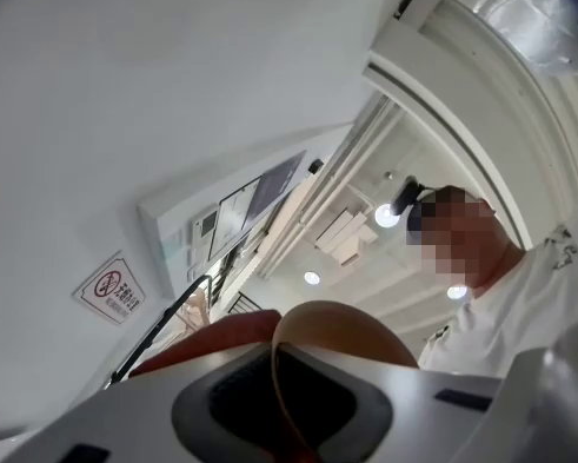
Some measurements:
Say whether the surface at (134, 286) sits closer to the lens than the surface at (207, 121) does. Write 1 for yes and 0 for no.
0
So how far away from us is the surface at (163, 235) in this picture?
Somewhere near 10.9 inches.
I'd like the distance from the camera to the surface at (198, 130).
Looks like 10.5 inches.
Find the depth of the surface at (296, 137).
I'd estimate 29.4 inches.
How far does the camera sit from the surface at (426, 303)?
170.9 inches from the camera.
What's the spatial distance between the surface at (296, 137) and the surface at (134, 286)?
It comes to 31.2 inches.
Guess how far the surface at (346, 227) is from the lens.
167.6 inches, roughly.
Q: distance between the surface at (207, 121) and the surface at (198, 130)?
Somewhere around 0.9 inches.
